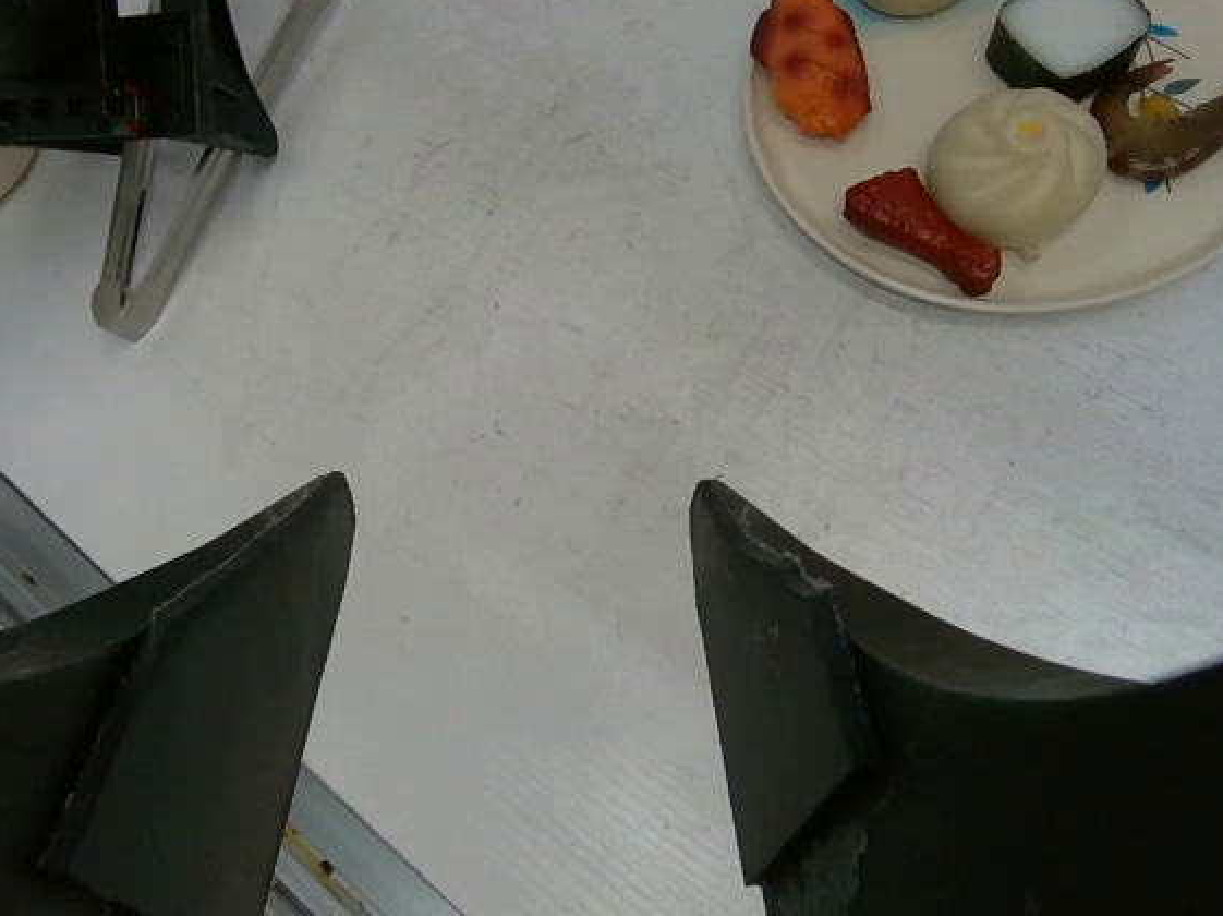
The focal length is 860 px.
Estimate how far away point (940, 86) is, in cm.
35.0
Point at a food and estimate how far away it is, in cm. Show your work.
Pixel: (807, 53)
Opposite edges: (771, 83), (855, 41)
Span in pixels = √((855 − 771)² + (83 − 41)²) = 94 px
Real span ≈ 3.7 cm
Depth = focal length × real span ÷ span in pixels = 860 × 3.7 ÷ 94 = 33.9 cm
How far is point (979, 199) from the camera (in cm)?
30.5
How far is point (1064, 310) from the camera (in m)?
0.318
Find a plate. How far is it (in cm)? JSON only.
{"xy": [1147, 234], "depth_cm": 31.2}
